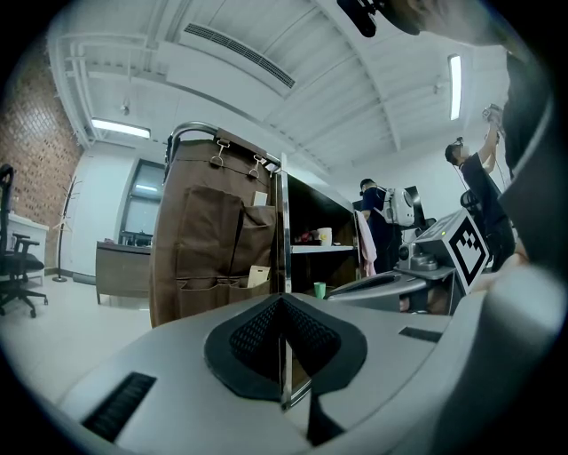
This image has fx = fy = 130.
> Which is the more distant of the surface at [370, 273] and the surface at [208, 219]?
the surface at [370, 273]
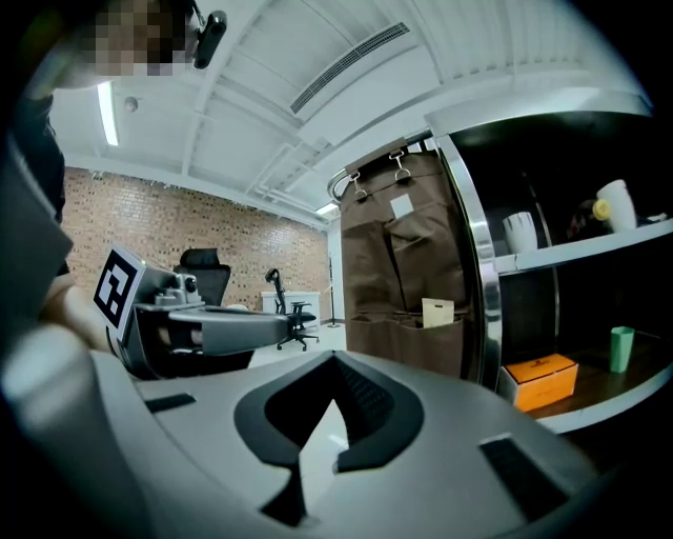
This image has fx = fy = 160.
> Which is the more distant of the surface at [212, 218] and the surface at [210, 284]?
the surface at [212, 218]
